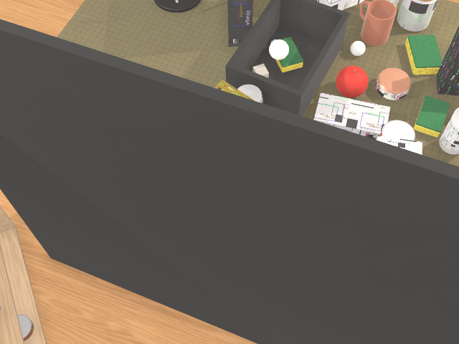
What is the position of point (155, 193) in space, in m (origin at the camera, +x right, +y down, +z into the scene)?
(-0.154, 0.046, 1.212)

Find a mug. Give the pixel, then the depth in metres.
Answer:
(374, 26), 1.523 metres

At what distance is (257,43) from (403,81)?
385 millimetres

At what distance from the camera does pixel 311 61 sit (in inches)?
61.14

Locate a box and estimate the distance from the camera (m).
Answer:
(352, 115), 1.418 m

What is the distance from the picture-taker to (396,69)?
1.493 meters

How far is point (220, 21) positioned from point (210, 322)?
0.959 m

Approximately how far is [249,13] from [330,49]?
22.9cm

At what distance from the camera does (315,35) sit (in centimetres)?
158.2

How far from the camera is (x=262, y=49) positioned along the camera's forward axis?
1570 millimetres

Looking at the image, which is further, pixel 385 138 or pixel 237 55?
pixel 237 55

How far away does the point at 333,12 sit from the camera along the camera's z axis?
4.873 ft

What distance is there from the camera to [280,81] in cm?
151.9

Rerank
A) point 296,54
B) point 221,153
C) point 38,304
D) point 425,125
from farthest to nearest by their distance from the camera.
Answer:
point 38,304 → point 296,54 → point 425,125 → point 221,153

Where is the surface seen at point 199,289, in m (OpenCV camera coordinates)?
(-0.087, 0.338, 1.659)

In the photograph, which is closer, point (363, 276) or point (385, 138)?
point (363, 276)

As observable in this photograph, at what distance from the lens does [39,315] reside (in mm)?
1949

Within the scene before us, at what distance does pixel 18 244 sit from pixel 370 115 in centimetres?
134.0

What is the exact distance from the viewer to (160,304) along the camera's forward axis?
6.458 ft
